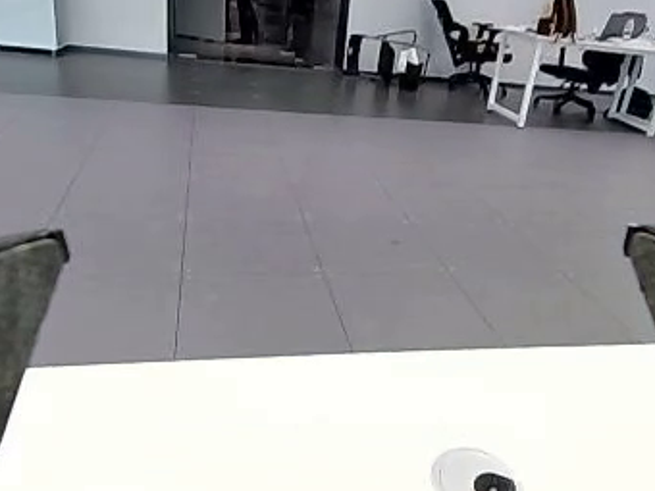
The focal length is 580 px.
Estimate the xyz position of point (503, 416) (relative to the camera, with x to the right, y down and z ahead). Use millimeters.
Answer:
(137, 133, 444)

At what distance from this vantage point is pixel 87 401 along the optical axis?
0.430m

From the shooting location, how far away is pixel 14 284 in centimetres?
8.7

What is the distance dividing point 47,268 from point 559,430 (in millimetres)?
427

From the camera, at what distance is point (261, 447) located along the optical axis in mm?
399

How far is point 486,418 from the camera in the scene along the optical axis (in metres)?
0.441

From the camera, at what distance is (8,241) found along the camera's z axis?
0.087m

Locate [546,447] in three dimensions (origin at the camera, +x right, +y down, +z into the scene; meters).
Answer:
(0.160, 0.148, 0.416)

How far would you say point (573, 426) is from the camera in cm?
44.0

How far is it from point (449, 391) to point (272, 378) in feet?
0.468

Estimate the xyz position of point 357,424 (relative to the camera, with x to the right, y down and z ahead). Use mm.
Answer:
(22, 130, 425)

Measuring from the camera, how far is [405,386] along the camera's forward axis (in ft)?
1.539

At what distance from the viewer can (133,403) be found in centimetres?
43.1

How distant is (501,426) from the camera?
43.5cm

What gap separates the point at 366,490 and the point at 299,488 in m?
0.042

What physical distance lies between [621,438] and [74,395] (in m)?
0.404
